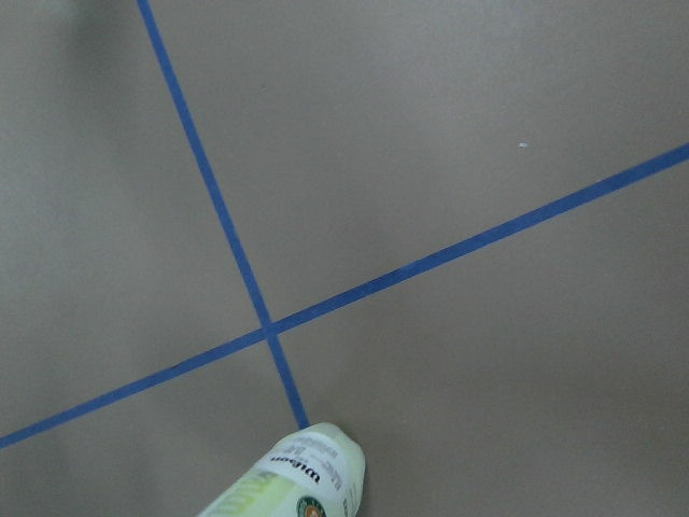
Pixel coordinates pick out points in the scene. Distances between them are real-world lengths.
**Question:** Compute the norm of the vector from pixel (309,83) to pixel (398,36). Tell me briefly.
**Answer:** The Euclidean distance from pixel (309,83) to pixel (398,36) measures 78 mm.

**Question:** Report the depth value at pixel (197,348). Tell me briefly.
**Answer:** Pixel (197,348) has a depth from the camera of 409 mm.

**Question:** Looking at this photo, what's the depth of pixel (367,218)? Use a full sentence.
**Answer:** The estimated depth of pixel (367,218) from the camera is 380 mm.

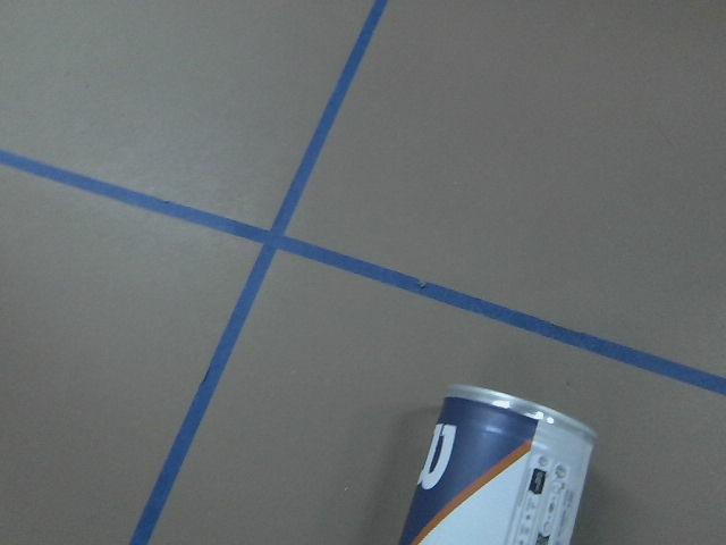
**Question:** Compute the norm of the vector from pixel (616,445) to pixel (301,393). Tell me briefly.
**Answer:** The Euclidean distance from pixel (616,445) to pixel (301,393) measures 184 mm.

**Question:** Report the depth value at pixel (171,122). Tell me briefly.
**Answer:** Pixel (171,122) has a depth from the camera of 381 mm.

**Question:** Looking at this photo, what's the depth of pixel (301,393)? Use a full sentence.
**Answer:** The estimated depth of pixel (301,393) from the camera is 315 mm.

